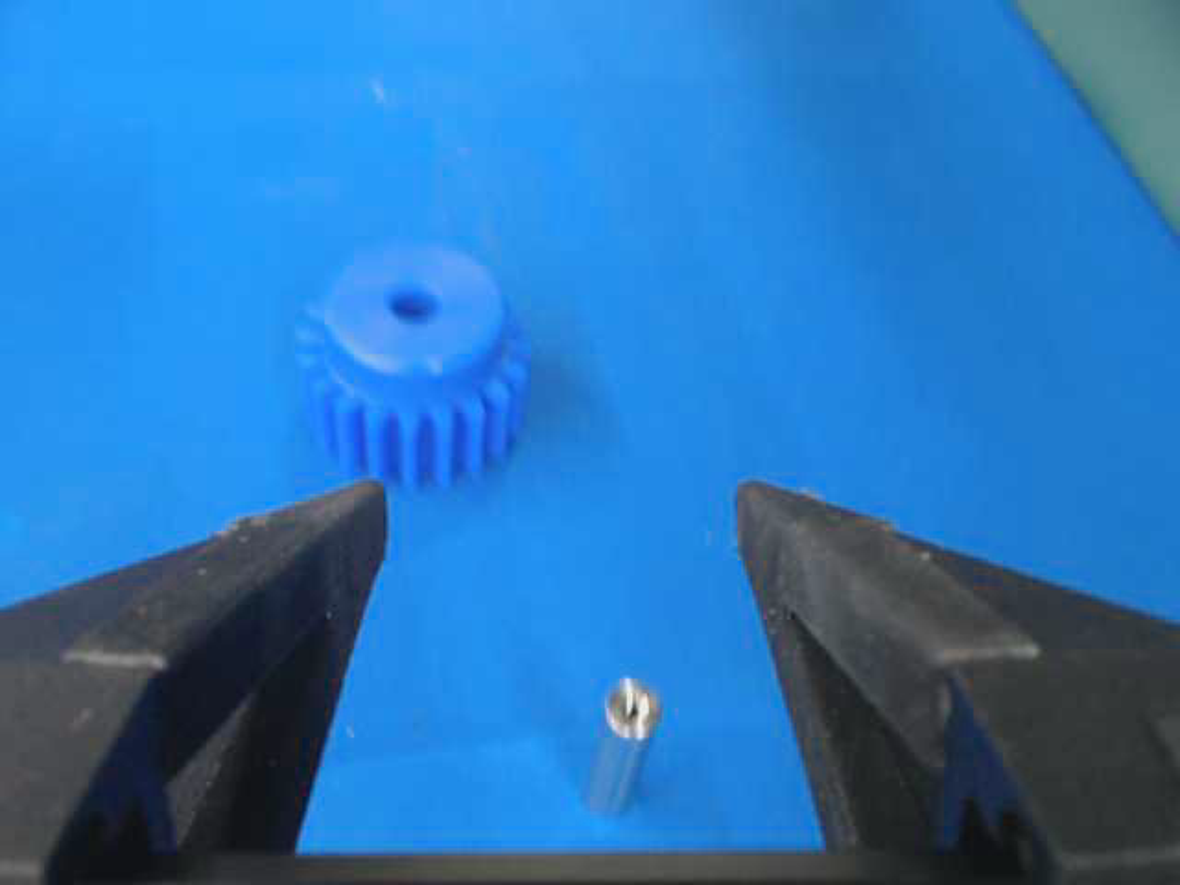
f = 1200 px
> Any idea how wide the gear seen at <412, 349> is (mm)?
60 mm
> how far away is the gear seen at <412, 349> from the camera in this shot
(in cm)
30.5 cm
